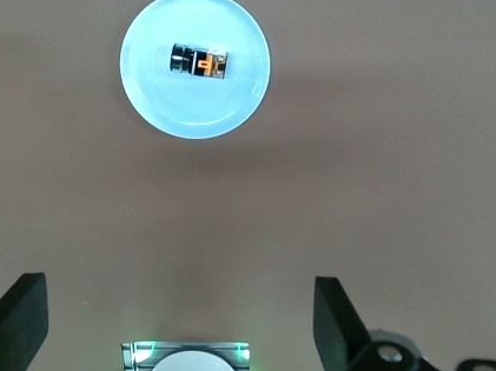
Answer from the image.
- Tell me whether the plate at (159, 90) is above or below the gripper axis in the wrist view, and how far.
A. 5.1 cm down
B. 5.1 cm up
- B
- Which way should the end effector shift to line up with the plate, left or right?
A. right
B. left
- B
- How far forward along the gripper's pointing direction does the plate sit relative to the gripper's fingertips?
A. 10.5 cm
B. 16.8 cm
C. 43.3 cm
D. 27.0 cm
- C
